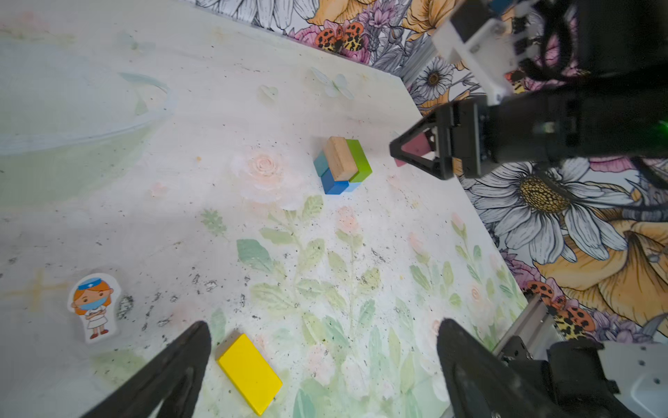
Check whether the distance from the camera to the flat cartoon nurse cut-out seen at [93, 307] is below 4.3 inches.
no
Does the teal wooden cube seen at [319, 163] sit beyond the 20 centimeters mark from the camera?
yes
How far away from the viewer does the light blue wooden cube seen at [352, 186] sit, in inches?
around 15.8 inches
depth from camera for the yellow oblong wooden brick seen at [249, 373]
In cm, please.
around 22.2 centimeters
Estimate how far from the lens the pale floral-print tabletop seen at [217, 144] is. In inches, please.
around 12.9 inches
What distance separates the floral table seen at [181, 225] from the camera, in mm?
around 260 millimeters
